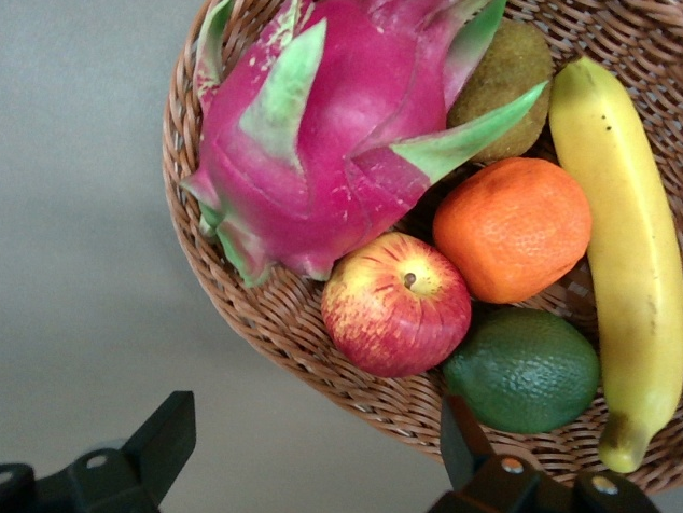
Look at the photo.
Distance of the spot at pixel column 152, row 487 from camera < 200 millimetres? Reply YES or NO.
YES

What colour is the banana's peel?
Yellow

Estimate how far from the lens the apple near column 395, row 305 is.
About 185 millimetres from the camera.

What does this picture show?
A woven basket holding a dragon fruit, a kiwi, an orange citrus fruit, an apple, a green fruit and a banana, with black gripper fingers at the bottom edge.

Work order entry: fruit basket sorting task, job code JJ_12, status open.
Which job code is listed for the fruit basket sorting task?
The job code listed is JJ_12.

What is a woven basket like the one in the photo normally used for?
Holding or carrying things

How do the spot at pixel column 63, row 255 and the spot at pixel column 637, row 150 compare, which is closer to the camera?
the spot at pixel column 637, row 150

